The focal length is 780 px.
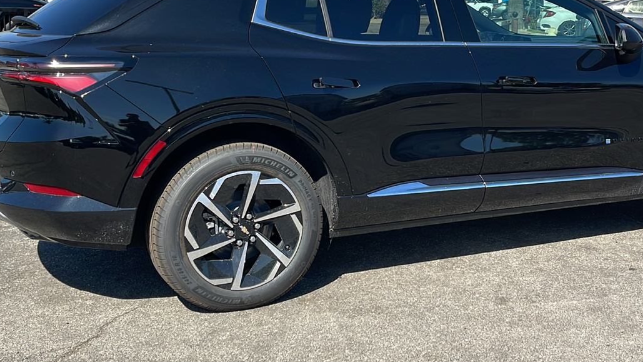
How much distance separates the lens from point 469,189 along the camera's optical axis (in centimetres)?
407

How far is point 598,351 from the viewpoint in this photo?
3.27m

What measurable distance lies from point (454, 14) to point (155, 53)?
1.60 meters

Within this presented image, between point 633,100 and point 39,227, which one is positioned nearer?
point 39,227

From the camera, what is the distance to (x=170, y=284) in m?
3.71

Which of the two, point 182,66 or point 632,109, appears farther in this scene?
point 632,109

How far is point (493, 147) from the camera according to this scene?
13.5 ft

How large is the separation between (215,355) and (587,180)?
233cm

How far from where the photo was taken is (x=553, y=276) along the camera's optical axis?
4143 mm

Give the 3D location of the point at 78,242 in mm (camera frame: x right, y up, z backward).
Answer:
(-1093, -273, -3646)

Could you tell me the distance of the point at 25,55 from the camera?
3.52 metres

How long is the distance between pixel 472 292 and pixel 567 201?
0.90 meters

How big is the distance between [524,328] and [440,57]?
1.43m

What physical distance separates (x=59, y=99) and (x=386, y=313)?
1771 millimetres

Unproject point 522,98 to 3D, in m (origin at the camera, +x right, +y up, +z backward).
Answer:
(1.09, 0.45, -4.12)

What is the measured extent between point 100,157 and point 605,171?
279 centimetres

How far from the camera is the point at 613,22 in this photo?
4429 mm

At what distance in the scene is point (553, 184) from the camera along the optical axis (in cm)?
430

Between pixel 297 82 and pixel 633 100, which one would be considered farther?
pixel 633 100

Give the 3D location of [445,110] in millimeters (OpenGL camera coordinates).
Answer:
(639, 359, -3946)

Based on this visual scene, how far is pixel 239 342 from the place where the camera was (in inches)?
138
